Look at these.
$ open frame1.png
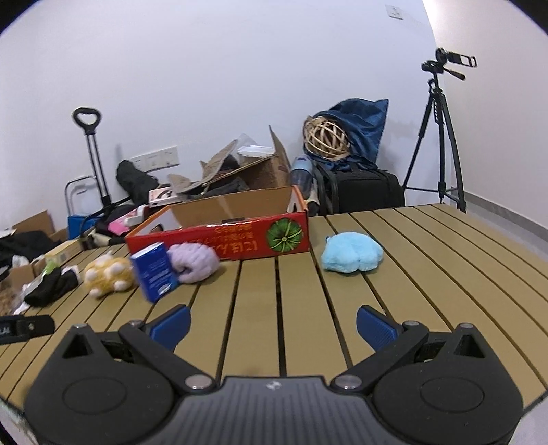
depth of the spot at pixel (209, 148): 42.7 in
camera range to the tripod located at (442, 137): 31.5 in
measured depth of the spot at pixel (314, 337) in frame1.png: 9.6 in
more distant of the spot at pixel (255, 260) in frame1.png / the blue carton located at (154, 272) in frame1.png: The spot at pixel (255, 260) in frame1.png
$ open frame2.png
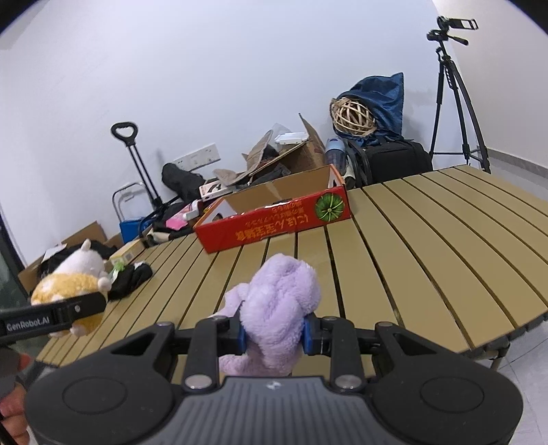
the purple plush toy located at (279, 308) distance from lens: 4.3 in
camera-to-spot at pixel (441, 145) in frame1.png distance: 32.3 in
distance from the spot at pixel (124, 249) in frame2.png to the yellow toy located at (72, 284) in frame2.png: 27.0 in
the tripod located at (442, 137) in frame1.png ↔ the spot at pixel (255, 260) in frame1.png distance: 36.6 in
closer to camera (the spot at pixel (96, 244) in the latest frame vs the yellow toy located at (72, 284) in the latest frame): The yellow toy located at (72, 284) in the latest frame
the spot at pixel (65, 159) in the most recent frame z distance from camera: 48.3 in
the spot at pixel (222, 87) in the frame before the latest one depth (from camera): 38.3 in
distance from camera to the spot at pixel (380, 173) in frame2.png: 31.2 in
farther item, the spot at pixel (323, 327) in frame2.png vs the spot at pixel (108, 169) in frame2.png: The spot at pixel (108, 169) in frame2.png
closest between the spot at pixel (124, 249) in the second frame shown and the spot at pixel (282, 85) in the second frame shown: The spot at pixel (124, 249) in the second frame shown
